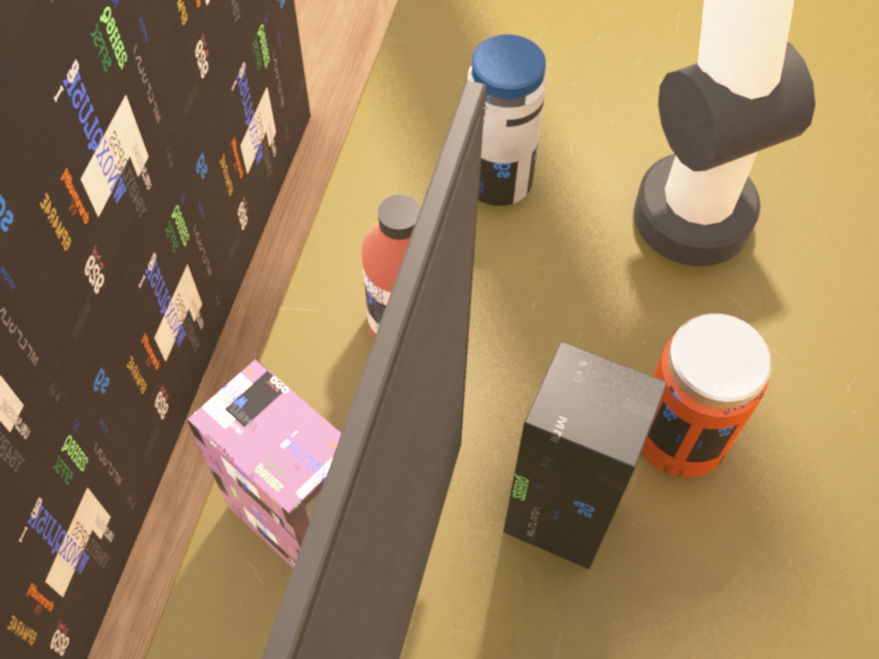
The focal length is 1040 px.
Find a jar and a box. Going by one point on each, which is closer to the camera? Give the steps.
Jar: at (509, 115), depth ≈ 81.0 cm
Box: at (579, 452), depth ≈ 60.3 cm
Depths: 60.3 < 81.0
Answer: box
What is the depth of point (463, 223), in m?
0.423
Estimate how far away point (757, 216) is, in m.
0.877
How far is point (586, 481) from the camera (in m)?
0.632
